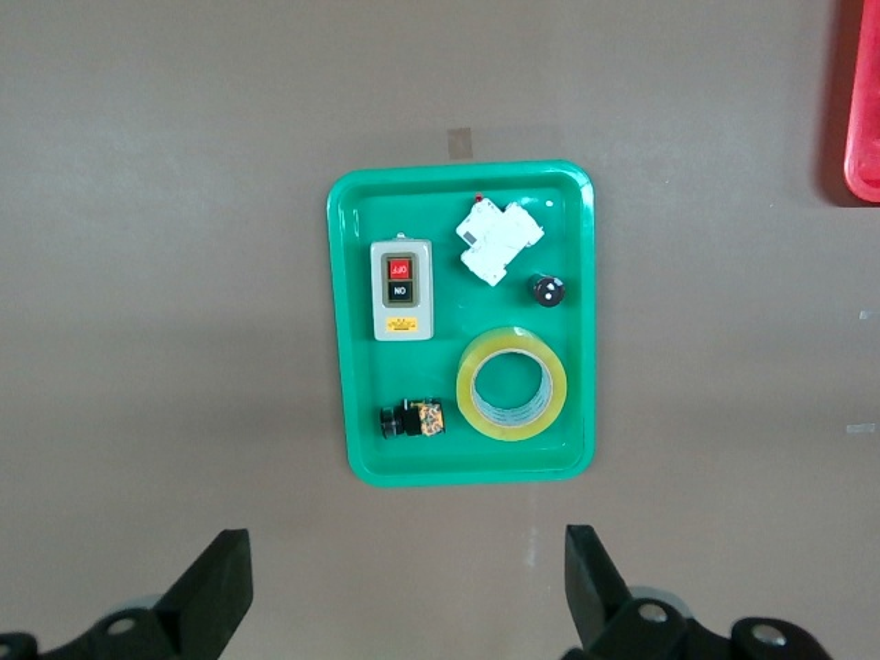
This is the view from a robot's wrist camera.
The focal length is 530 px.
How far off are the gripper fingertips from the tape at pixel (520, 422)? 39.5 centimetres.
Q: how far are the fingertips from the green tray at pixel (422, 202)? 43.1 centimetres.
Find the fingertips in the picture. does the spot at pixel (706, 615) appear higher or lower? Lower.
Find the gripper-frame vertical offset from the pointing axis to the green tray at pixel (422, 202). 16.4 centimetres up.
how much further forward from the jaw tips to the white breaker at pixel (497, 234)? 36.8 centimetres.
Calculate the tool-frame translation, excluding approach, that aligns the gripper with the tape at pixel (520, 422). 8.8 centimetres right, 6.1 centimetres down.
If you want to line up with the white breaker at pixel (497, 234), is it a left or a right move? Right.
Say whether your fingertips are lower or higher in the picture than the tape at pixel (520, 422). Lower.
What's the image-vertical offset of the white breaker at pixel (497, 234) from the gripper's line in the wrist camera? 12.9 centimetres up.
